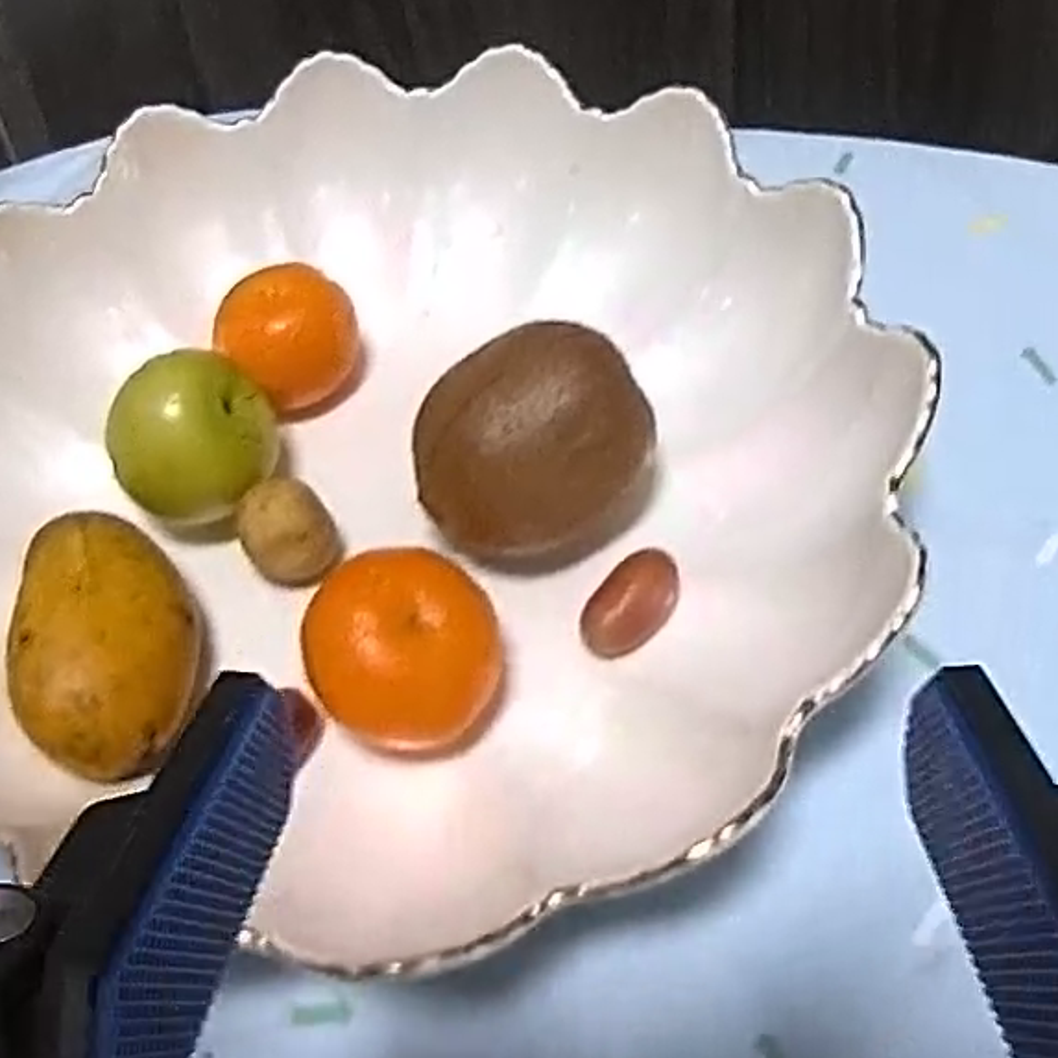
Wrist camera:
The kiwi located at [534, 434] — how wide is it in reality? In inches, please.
2.4 inches wide.

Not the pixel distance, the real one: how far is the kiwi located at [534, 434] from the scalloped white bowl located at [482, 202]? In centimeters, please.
~11.5 centimeters

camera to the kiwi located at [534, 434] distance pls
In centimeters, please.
It's about 27.3 centimeters away.

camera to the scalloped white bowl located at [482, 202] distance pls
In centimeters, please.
Close to 36.1 centimeters.

